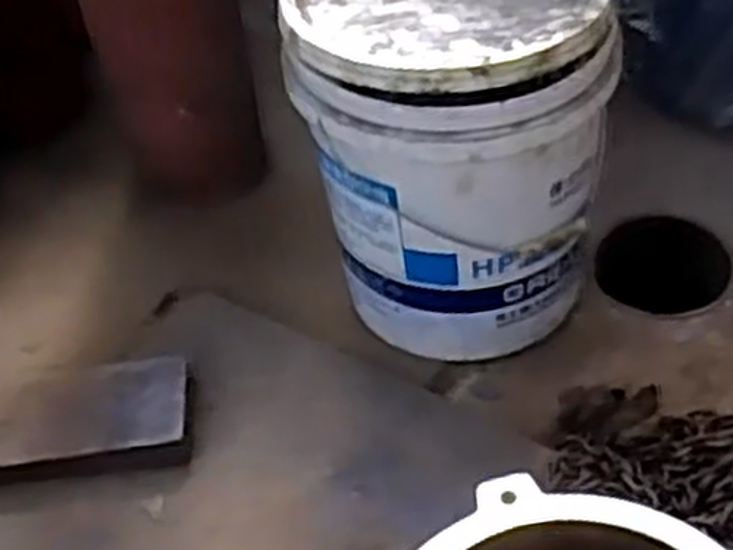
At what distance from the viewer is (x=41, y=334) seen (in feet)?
3.765

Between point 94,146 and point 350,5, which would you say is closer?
point 350,5

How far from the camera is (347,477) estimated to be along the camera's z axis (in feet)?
3.079

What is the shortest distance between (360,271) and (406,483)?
0.726 ft

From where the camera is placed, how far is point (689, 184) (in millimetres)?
1281

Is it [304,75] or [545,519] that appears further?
[304,75]

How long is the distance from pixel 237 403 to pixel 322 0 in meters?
0.376

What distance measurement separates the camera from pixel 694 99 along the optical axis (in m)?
1.306

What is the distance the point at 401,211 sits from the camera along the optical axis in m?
0.936

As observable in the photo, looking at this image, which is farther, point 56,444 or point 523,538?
point 56,444

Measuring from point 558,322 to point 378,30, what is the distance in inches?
14.10

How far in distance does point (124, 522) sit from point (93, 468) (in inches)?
2.39

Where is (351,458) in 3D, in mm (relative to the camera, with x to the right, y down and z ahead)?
(-12, 163, 952)

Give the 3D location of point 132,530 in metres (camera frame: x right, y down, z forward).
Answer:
(-0.205, 0.226, 0.959)

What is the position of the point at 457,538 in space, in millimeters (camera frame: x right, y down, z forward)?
(35, 101, 405)

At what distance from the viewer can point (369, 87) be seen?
847 mm

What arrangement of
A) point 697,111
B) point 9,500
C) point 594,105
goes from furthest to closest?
1. point 697,111
2. point 9,500
3. point 594,105

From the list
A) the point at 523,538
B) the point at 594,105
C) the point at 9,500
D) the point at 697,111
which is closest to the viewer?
the point at 523,538

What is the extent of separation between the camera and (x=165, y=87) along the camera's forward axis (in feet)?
3.737

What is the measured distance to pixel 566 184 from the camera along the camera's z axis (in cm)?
94.4

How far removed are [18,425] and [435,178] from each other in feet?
1.492

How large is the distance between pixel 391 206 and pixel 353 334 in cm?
23.4

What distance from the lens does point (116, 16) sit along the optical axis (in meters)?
1.095
